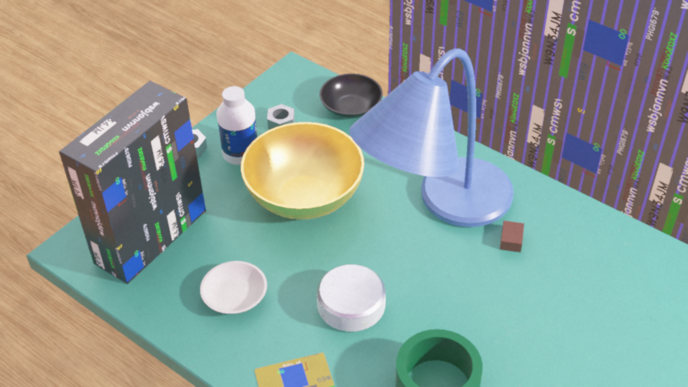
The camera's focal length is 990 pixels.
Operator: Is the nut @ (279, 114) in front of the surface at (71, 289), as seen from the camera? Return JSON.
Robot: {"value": false}
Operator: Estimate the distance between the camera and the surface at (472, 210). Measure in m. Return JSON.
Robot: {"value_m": 1.33}
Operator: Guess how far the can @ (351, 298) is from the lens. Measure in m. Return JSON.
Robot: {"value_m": 1.21}
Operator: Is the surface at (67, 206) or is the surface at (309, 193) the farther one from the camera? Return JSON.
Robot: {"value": "surface at (67, 206)"}
